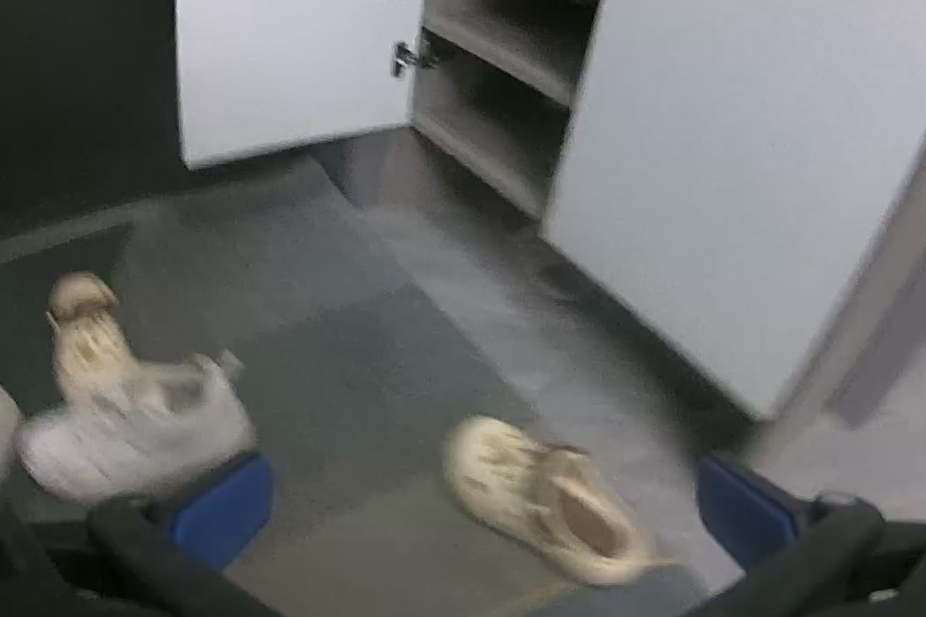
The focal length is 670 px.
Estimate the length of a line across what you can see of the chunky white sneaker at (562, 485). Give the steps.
True size ≈ 11.8 cm
Edges: (528, 543), (583, 453)
Apparent size = sqrt((583 - 528)^2 + (543 - 453)^2) = 105 px
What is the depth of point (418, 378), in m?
0.899
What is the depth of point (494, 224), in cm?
121.6
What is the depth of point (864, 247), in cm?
55.1
